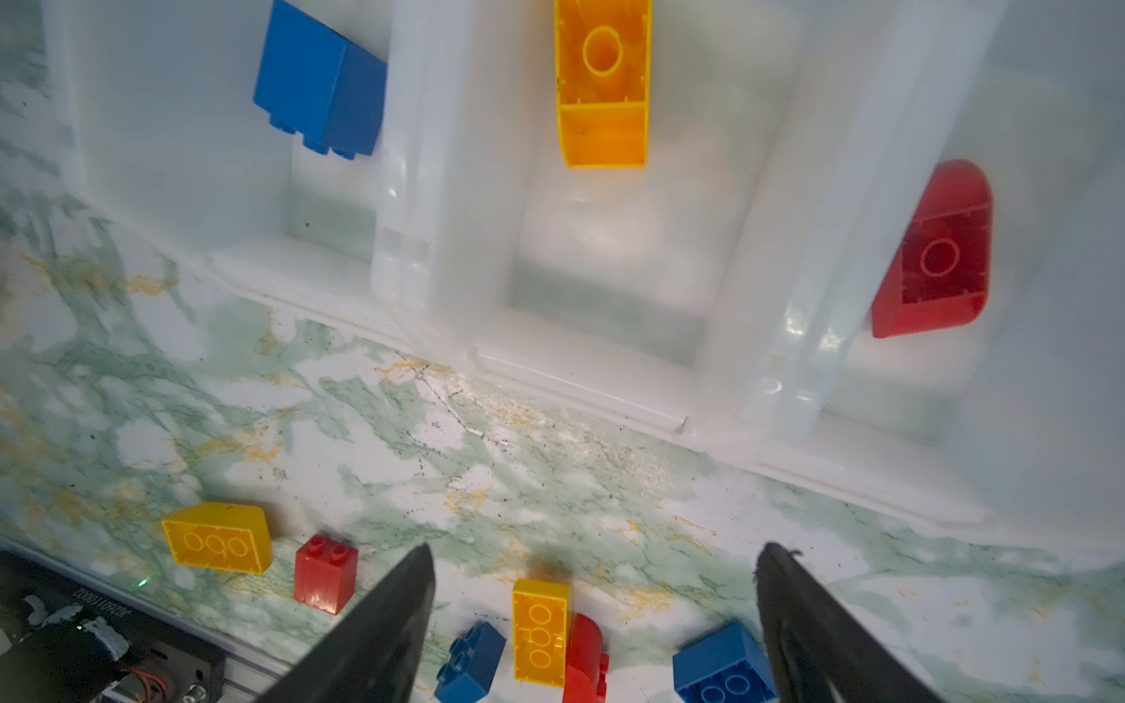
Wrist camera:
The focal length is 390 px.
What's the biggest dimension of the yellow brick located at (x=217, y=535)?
About 67mm, I think.
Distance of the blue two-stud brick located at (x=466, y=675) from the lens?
Its depth is about 232mm.
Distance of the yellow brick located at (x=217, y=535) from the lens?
Close to 246mm.
